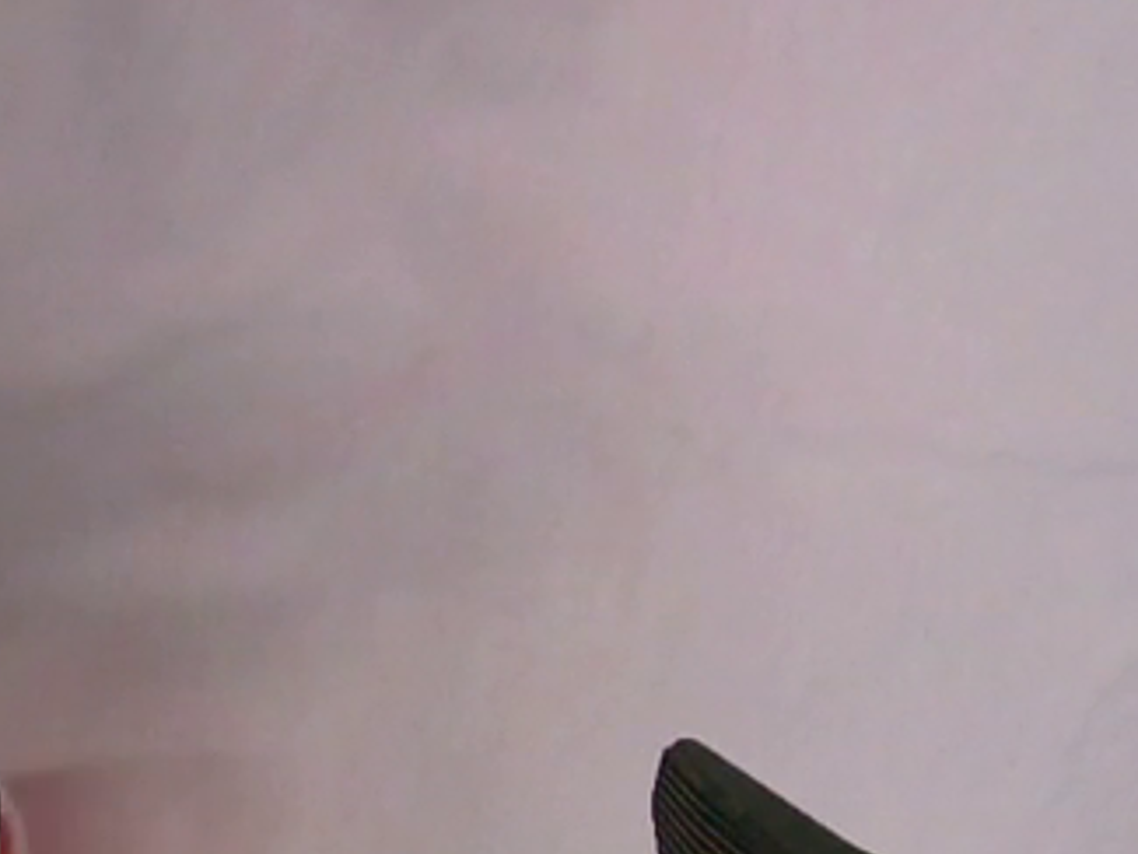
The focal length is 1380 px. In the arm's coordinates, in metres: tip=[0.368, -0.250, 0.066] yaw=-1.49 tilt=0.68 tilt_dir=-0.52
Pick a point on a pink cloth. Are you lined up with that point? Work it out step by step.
Pink cloth: at (320, 348)
Spot straight below the gripper: (185, 638)
Gap right in the image ≈ 0.020 m
Gap up in the image ≈ 0.039 m
Image right, in the arm's axes = (cos(yaw), sin(yaw)) = (cos(-1.49), sin(-1.49)) = (0.081, -0.997)
Image up, in the arm's axes = (-sin(yaw), cos(yaw)) = (0.997, 0.081)
Move = gap right × image right + gap up × image up = 0.020 × (0.081, -0.997) + 0.039 × (0.997, 0.081) = (0.041, -0.017) m
Target = tip + move = (0.368, -0.250) + (0.041, -0.017) = (0.409, -0.267) m
Length of the move = √(0.041² + (-0.017)²) = 0.044 m
Lined up (within 0.02 m)? 0.044 ≥ 0.02, so no
